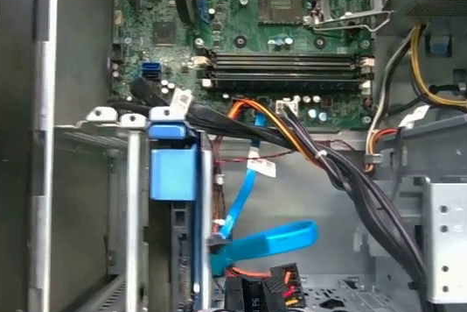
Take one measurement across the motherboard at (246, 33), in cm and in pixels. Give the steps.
Physical span ≈ 24.4 cm
Opposite edges: (114, 30), (372, 37)
Apparent span = √((372 − 114)² + (37 − 30)²) = 258 px
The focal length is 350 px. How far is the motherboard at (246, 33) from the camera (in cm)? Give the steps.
Depth = focal length × physical span / apparent span = 350 × 24.4 / 258 = 33.1 cm
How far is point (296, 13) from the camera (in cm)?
32.5
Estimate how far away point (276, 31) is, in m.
0.326
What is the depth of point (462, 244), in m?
0.175
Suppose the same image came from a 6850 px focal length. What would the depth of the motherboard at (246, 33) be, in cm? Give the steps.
Depth = focal length × physical span / apparent span = 6850 × 24.4 / 258 = 647.8 cm
